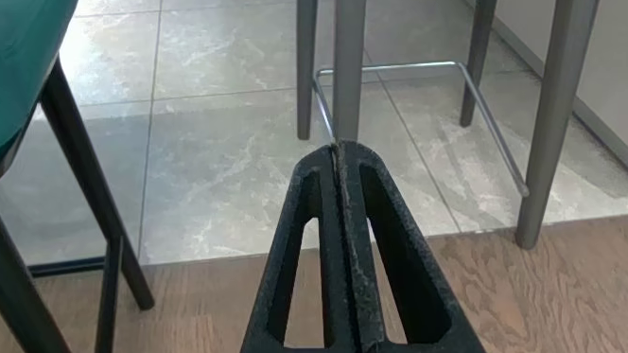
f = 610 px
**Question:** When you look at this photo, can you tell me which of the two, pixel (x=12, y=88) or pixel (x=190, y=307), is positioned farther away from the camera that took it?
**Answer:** pixel (x=190, y=307)

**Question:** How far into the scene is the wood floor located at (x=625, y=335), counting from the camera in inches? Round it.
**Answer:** about 40 inches

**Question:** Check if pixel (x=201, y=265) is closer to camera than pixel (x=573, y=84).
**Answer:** no

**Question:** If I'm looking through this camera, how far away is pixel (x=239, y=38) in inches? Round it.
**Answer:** about 76 inches

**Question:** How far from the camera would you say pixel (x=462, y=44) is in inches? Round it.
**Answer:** about 74 inches

